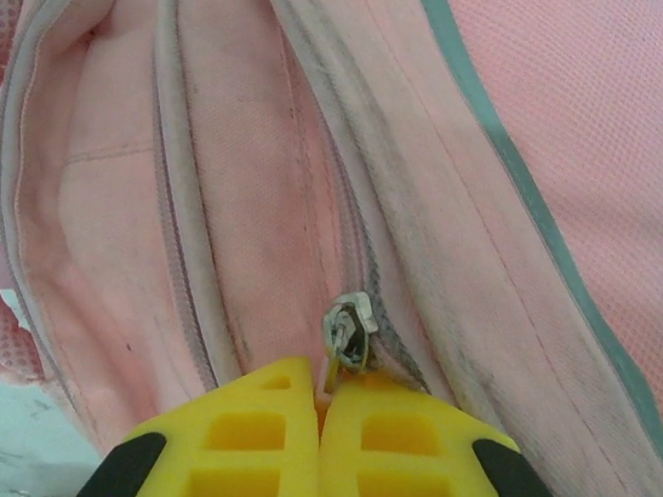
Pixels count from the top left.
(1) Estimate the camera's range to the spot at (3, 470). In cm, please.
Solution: Estimated at 22cm.
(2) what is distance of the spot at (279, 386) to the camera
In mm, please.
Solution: Depth: 81mm.
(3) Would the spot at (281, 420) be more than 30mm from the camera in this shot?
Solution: yes
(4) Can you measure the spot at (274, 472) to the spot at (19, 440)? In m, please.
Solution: Estimated: 0.23m.
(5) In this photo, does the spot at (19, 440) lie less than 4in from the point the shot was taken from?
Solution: no
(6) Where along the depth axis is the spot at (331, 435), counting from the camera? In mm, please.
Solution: About 65mm.
